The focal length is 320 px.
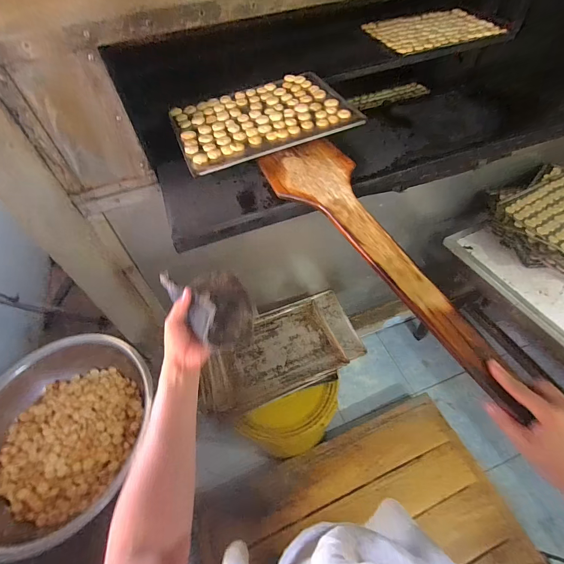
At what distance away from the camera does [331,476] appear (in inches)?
54.78

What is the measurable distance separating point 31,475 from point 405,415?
1.456 meters

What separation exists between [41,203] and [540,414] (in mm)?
1020

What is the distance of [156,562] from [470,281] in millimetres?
1612

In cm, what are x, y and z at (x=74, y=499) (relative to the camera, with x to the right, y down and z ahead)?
(-68.9, 72.4, 110.1)

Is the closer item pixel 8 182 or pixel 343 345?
pixel 8 182

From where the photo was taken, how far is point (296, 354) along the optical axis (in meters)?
1.260

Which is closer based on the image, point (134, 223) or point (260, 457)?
point (134, 223)

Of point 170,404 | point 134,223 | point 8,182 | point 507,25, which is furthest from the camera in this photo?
point 507,25

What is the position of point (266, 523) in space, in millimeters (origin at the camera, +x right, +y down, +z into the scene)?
(-58, 956, 1306)

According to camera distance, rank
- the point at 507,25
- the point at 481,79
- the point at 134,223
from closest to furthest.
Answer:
the point at 134,223
the point at 507,25
the point at 481,79

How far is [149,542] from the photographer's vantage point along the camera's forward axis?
0.367 meters

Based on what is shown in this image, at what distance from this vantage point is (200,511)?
52.75 inches

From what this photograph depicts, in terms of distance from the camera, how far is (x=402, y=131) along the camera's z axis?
81.0 cm

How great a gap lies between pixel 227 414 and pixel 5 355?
1212 millimetres

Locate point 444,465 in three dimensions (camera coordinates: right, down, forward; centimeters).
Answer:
(66.9, 75.3, 133.1)

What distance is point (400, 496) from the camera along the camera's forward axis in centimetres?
131.2

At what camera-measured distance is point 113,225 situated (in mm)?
858

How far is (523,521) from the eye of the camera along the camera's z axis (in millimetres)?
1348

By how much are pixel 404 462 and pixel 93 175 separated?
5.014ft

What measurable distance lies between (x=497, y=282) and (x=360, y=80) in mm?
1195

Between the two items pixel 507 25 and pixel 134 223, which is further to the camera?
pixel 507 25

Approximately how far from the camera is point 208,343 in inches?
21.85
